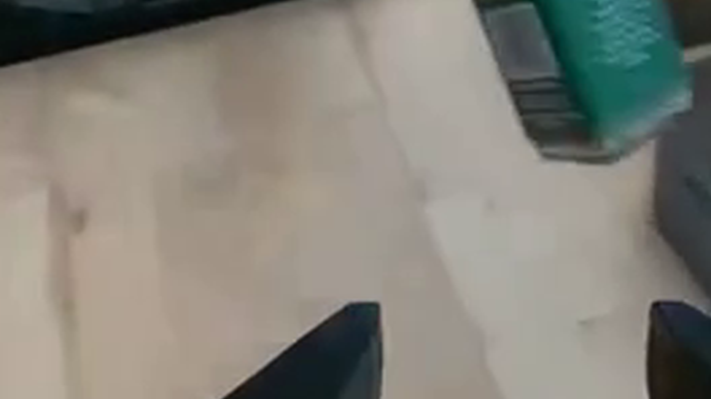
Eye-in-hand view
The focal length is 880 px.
The camera is separated from the point at <311, 74> by 56.3 cm.
From the point at <251, 273> to the point at <227, 101> it is 13.7 cm.
The point at <227, 101> sits 55.3 cm from the camera.
From the viewpoint of this photo, the point at <601, 211> is 46.5 cm away.
The distance between the camera and the point at <408, 351> comes out to 42.2 cm.
The point at <251, 273> has a depth from the camera of 46.3 cm.
